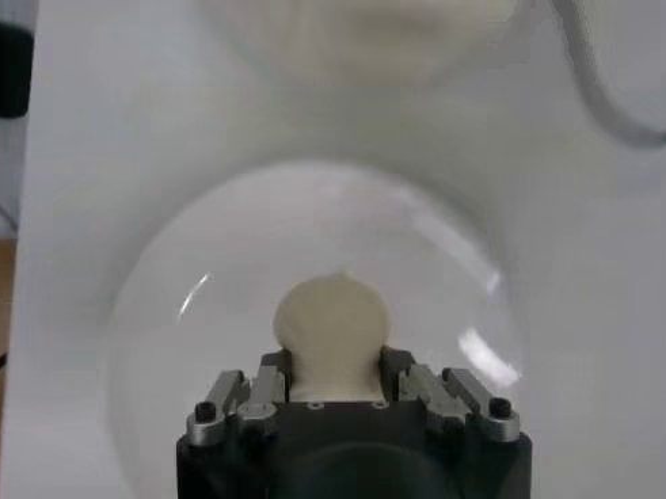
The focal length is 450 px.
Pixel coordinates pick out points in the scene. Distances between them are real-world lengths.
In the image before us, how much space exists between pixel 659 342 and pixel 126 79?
504mm

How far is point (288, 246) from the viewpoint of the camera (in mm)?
344

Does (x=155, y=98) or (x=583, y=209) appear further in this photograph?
(x=583, y=209)

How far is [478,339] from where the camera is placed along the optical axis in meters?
0.36

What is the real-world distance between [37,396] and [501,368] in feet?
1.18

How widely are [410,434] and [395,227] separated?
223 mm

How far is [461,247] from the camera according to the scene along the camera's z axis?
0.35 metres

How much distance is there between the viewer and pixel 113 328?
314mm

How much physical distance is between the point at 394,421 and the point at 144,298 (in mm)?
230

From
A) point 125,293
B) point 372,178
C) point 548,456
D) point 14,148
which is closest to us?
point 125,293

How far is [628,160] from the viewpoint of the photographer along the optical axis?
1.332 ft

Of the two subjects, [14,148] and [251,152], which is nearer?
[251,152]

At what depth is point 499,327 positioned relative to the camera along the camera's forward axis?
0.36 metres

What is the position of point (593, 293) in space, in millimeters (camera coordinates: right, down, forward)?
(228, 39, 397)

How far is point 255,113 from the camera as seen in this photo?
1.162ft

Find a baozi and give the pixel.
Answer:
(331, 326)

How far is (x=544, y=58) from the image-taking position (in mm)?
396

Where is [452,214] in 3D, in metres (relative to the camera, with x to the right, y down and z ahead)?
(0.100, -0.029, 0.379)
